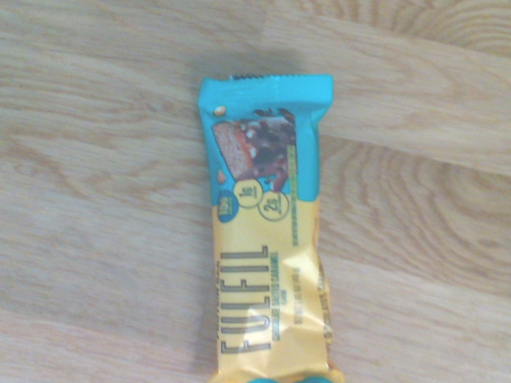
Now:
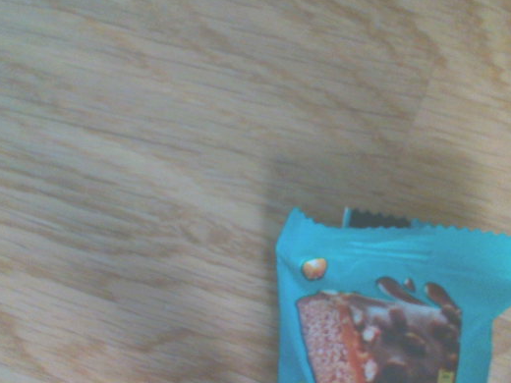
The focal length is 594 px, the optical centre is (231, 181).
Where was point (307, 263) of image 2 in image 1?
[215, 109]
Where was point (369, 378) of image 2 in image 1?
[252, 156]
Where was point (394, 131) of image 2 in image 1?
[253, 39]
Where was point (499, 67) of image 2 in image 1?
[301, 1]
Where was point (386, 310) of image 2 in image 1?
[257, 122]
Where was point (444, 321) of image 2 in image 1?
[287, 122]
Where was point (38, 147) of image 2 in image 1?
[62, 68]
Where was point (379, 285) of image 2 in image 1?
[254, 113]
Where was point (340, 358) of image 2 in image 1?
[237, 149]
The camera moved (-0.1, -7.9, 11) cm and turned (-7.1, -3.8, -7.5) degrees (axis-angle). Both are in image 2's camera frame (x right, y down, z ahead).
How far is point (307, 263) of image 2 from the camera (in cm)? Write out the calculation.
In image 1: (215, 109)
Lens distortion: small
Corrected for the turn = (215, 109) rotated by (7.1, 3.8, 7.5) degrees = (269, 34)
Shift in y = 34 - 263 = -229 px
Pixels from centre = 34 - 181 = -147 px
Depth = (focal length × move down - pixels from centre × move ahead) / shift = (594 × (-7.9) - (-147) × 11) / (-229) = (-4692.6 - (-1617)) / (-229) = -3075.6 / (-229) = 13.4 cm
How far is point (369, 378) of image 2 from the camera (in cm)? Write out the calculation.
In image 1: (252, 156)
Lens distortion: small
Corrected for the turn = (252, 156) rotated by (7.1, 3.8, 7.5) degrees = (300, 87)
Shift in y = 87 - 378 = -291 px
Pixels from centre = 87 - 181 = -94 px
Depth = (focal length × move down - pixels from centre × move ahead) / shift = (594 × (-7.9) - (-94) × 11) / (-291) = (-4692.6 - (-1034)) / (-291) = -3658.6 / (-291) = 12.6 cm
